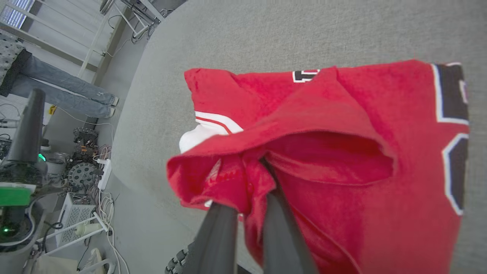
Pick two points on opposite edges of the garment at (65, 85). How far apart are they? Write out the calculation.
True size ≈ 29.5 cm
Edges: (59, 106), (69, 74)
Apparent size = √((69 − 59)² + (106 − 74)²) = 34 px
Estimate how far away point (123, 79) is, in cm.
223.2
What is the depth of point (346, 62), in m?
0.165
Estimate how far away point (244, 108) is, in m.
0.201
